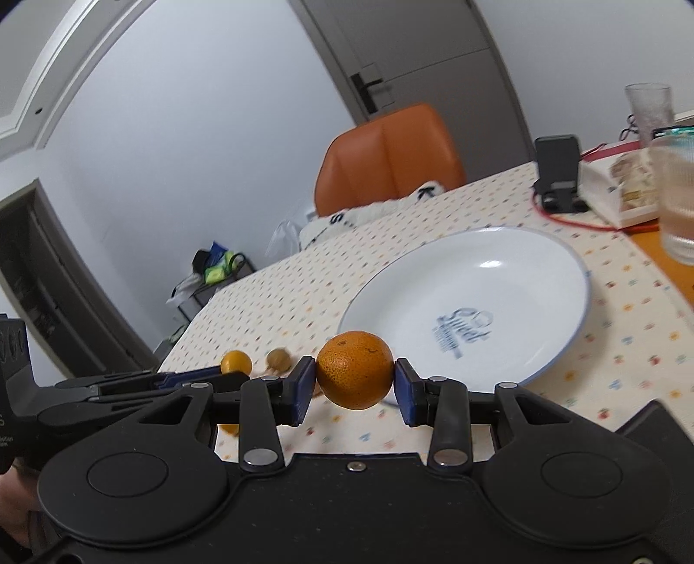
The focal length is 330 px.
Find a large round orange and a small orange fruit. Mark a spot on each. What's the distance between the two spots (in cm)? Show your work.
Large round orange: pixel (355, 363), depth ≈ 12.9 cm
Small orange fruit: pixel (234, 361), depth ≈ 21.7 cm
Offset in the image plane ≈ 9.0 cm
Depth offset = 21.7 - 12.9 = 8.8 cm
Distance = √(offset in the image plane² + depth offset²) = √(9.0² + 8.8²) = 12.6 cm
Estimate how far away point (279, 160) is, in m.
1.71
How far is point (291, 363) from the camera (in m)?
0.33
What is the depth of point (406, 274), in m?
0.32
